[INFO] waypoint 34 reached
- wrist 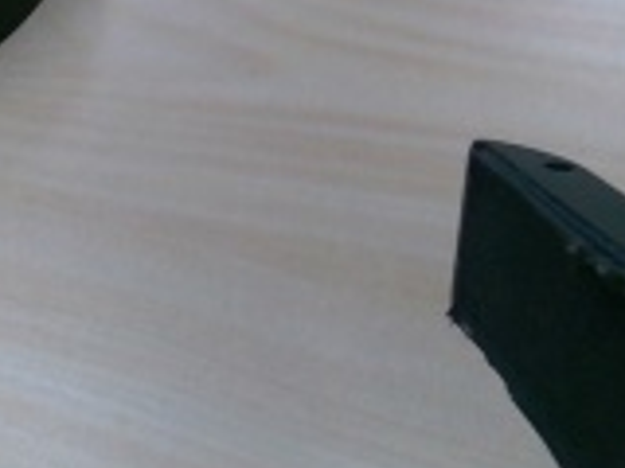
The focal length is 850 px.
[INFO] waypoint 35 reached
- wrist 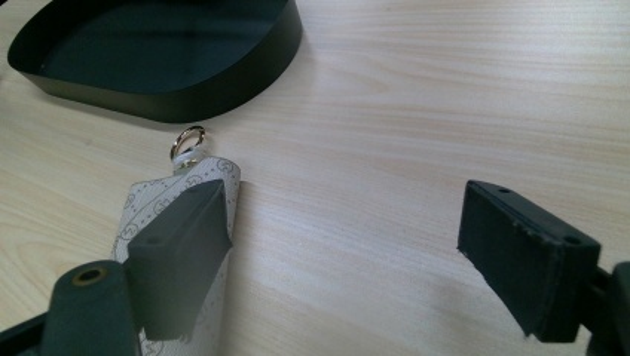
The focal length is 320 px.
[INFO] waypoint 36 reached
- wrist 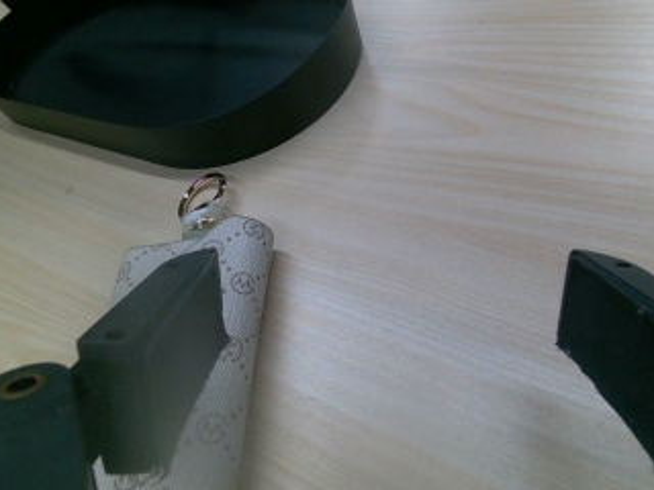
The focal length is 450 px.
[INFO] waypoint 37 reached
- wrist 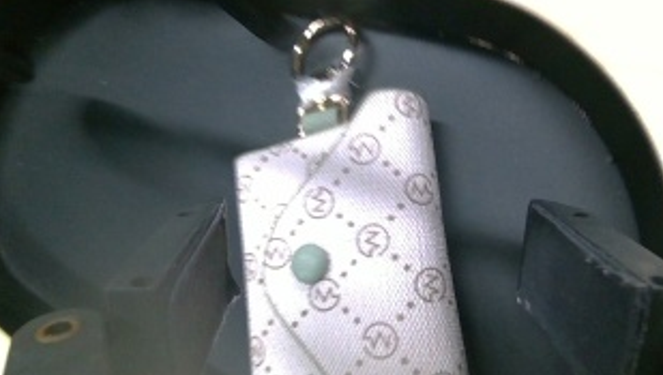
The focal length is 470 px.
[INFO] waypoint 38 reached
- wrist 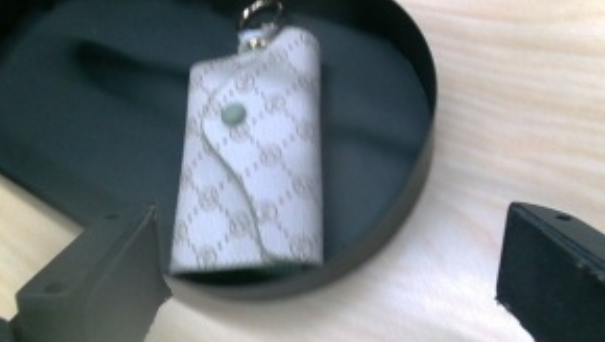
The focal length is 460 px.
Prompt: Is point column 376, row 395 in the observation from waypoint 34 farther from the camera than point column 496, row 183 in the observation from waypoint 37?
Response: Yes

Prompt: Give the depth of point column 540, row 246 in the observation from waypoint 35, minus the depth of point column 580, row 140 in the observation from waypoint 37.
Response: -60 mm

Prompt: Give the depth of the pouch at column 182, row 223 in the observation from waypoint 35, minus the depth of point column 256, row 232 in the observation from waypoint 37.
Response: -59 mm

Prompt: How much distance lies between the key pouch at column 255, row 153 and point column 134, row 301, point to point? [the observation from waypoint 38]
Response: Roughly 102 mm

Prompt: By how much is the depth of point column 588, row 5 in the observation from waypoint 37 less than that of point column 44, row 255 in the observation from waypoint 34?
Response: 57 mm

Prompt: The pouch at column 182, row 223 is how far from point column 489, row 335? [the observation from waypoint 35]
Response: Roughly 117 mm

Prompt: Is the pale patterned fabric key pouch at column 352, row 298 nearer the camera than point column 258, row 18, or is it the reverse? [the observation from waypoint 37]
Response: The pale patterned fabric key pouch at column 352, row 298

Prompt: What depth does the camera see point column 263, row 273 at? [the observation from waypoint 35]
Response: Roughly 155 mm

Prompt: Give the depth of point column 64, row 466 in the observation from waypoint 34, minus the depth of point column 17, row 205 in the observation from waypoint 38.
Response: -71 mm

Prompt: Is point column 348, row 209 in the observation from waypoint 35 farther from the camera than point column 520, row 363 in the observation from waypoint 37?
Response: Yes

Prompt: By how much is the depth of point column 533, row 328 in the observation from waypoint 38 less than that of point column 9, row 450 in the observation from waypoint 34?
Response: 83 mm

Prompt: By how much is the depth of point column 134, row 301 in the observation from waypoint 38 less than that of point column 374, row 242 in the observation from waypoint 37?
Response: 37 mm

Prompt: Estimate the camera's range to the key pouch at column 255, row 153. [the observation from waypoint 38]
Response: Roughly 178 mm

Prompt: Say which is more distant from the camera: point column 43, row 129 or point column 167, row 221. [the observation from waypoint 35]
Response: Point column 43, row 129

